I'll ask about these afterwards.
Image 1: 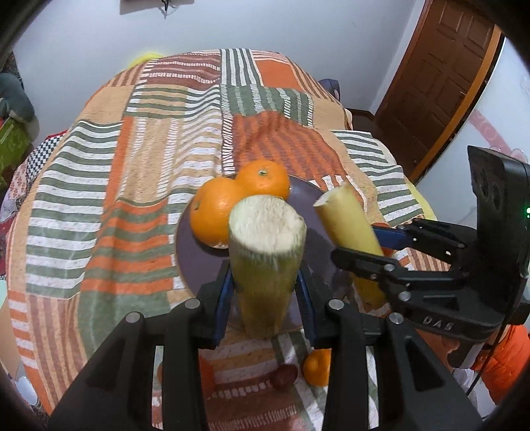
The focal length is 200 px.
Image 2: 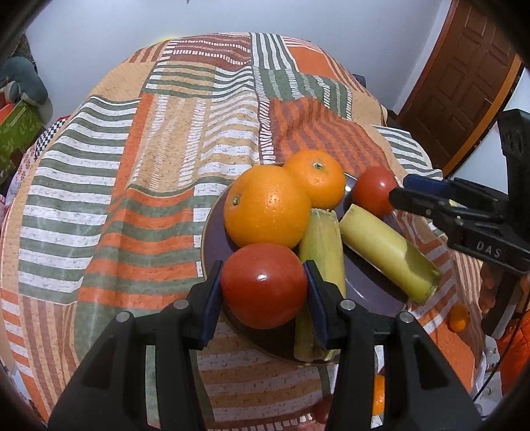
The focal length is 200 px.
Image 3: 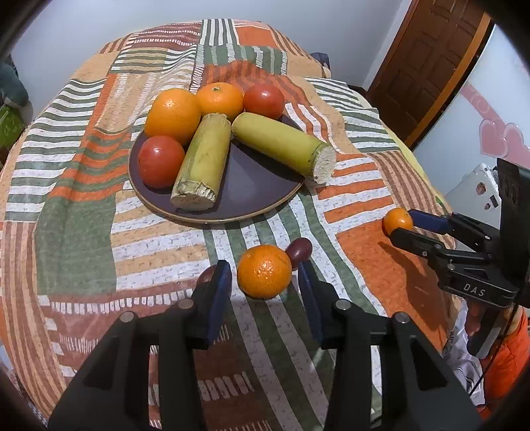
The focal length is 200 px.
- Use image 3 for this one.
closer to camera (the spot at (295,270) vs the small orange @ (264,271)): The small orange @ (264,271)
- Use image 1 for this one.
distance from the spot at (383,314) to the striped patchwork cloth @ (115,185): 15 in
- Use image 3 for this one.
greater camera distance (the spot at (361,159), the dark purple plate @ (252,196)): The spot at (361,159)
